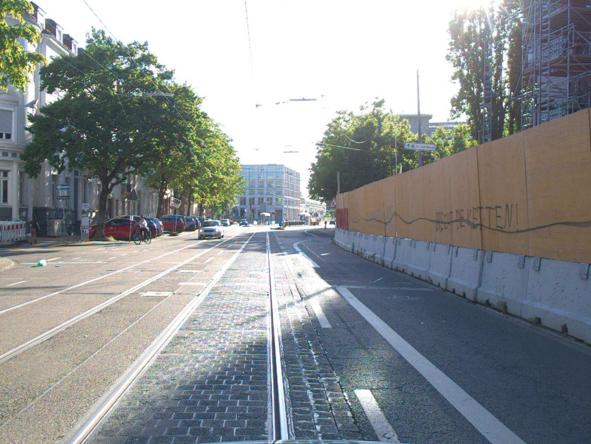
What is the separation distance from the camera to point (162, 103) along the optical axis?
37898mm

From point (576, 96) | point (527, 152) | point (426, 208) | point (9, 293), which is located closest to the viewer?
point (527, 152)

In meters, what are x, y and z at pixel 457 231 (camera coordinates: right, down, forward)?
(3.72, 0.20, 13.78)

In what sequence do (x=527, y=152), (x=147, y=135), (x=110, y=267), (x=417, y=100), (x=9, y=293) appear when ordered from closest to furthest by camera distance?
(x=527, y=152) → (x=9, y=293) → (x=110, y=267) → (x=417, y=100) → (x=147, y=135)

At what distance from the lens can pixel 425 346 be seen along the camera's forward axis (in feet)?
24.2

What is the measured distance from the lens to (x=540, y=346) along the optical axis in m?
7.53

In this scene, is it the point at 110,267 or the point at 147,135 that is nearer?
the point at 110,267

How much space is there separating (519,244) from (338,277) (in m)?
6.08

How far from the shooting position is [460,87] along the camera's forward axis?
51.0 metres

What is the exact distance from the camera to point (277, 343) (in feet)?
23.9

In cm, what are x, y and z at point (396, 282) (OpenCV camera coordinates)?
(255, 144, 1516)

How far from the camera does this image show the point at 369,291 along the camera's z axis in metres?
12.9

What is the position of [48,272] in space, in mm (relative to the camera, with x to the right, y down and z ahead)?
(-6992, 1352, 16687)

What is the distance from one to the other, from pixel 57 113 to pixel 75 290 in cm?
2134

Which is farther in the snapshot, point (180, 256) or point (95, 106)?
point (95, 106)

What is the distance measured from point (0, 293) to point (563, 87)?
2770 centimetres

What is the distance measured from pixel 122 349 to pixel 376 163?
46.2m

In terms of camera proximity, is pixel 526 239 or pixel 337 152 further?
pixel 337 152

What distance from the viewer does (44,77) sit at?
33.0 meters

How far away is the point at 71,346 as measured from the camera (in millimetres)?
6866

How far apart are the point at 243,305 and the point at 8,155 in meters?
30.6

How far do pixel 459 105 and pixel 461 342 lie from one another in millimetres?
46729

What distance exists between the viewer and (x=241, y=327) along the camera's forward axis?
324 inches
